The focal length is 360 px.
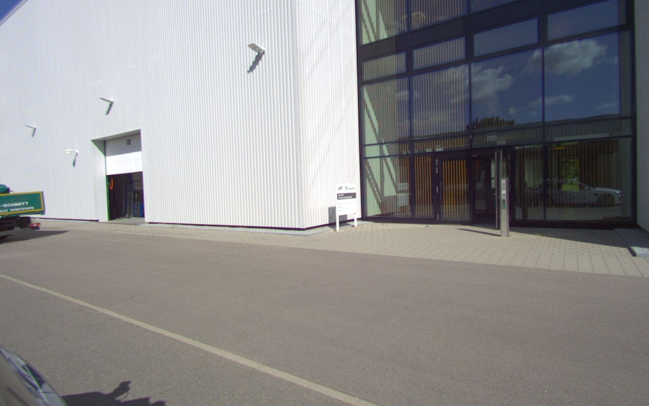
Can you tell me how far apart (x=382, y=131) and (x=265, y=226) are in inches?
286

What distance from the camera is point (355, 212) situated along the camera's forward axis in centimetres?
1253

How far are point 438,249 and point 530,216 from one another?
5.15m

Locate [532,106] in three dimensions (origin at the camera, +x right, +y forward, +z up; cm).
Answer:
(638, 1115, 287)

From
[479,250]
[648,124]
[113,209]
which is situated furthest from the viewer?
[113,209]

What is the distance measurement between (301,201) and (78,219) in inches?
639

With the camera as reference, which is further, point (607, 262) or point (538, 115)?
point (538, 115)

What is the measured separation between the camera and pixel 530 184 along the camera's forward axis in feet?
37.0

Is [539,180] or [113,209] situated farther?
[113,209]

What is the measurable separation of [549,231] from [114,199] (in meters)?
24.6

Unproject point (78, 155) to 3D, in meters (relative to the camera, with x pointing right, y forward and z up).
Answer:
(-13.95, 20.34, 2.65)

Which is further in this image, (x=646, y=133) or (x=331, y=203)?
(x=331, y=203)

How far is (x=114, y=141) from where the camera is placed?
1947 centimetres

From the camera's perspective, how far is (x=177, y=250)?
952 centimetres

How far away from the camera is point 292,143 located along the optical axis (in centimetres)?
1159

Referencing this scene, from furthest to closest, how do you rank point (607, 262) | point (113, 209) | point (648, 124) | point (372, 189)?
point (113, 209)
point (372, 189)
point (648, 124)
point (607, 262)

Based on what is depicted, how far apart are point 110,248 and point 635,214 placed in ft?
50.4

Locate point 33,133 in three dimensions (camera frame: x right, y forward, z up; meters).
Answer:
(-19.54, 24.02, 4.53)

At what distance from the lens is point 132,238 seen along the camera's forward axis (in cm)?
1249

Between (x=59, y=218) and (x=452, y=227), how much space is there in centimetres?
2318

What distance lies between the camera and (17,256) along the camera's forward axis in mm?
9870

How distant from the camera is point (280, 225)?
1204cm

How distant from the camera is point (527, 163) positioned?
1133 cm
